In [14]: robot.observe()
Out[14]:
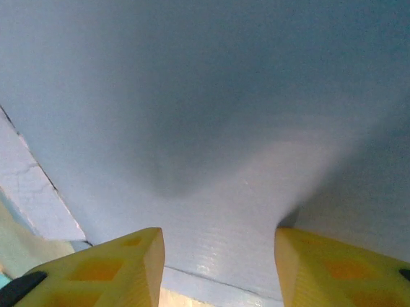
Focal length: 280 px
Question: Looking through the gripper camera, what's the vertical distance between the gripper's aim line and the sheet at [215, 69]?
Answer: 5.7 centimeters up in the tool frame.

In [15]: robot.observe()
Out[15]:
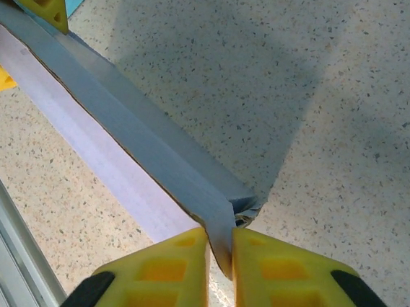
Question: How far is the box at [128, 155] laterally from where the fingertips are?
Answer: That's 3.4 centimeters to the left.

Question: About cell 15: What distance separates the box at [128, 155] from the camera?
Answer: About 10.7 centimeters from the camera.

